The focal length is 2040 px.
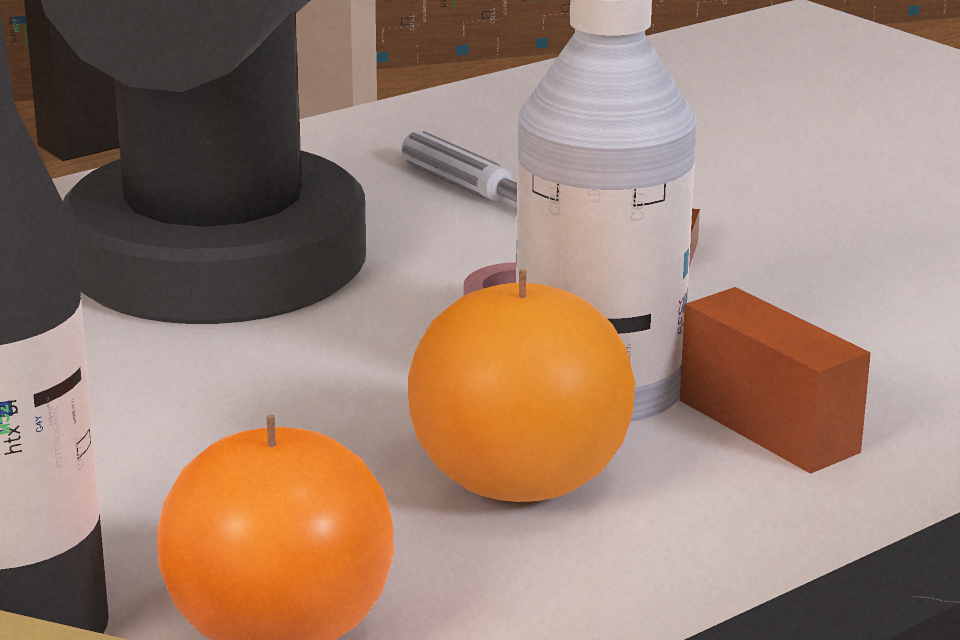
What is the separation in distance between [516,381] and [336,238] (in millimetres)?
211

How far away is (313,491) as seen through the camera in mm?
619

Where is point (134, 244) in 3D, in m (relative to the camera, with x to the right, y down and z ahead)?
(-0.146, -0.032, 0.860)

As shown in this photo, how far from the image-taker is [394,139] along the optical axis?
1074 mm

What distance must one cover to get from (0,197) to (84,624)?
0.15m

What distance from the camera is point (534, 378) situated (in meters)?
0.69

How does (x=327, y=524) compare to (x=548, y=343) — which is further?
(x=548, y=343)

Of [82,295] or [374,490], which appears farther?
[82,295]

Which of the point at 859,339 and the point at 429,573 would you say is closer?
the point at 429,573

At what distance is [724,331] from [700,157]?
0.29 m

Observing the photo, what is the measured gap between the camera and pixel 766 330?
2.524 feet

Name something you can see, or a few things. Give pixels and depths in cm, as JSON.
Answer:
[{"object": "screwdriver", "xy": [459, 166], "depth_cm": 100.2}]

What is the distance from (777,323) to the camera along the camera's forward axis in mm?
775

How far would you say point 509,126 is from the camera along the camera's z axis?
3.586ft

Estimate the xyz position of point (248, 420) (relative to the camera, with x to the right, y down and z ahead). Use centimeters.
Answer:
(-9.0, 3.9, 79.2)

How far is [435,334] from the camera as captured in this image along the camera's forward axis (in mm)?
717

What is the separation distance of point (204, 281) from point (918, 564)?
0.54 meters

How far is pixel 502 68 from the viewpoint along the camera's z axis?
370.3 cm
